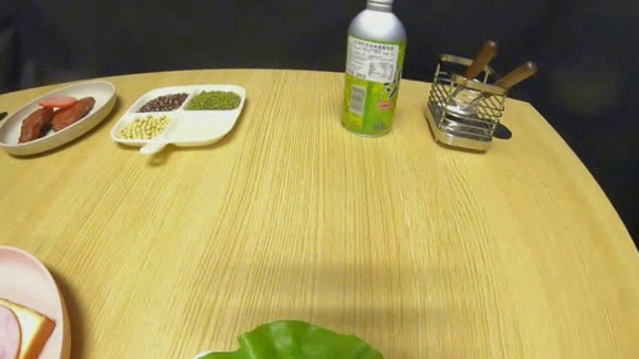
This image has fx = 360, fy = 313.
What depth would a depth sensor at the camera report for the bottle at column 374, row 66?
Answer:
around 36.3 cm
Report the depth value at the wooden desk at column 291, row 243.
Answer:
around 28.2 cm
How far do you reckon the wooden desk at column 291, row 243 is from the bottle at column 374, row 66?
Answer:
around 22.5 cm
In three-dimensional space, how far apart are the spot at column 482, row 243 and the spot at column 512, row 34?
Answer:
around 51.0 cm
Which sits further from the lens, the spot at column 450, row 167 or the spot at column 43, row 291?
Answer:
the spot at column 450, row 167
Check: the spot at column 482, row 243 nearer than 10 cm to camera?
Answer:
nope
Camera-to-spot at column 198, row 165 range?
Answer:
around 36.2 cm
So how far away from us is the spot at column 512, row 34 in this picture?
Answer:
around 55.4 cm
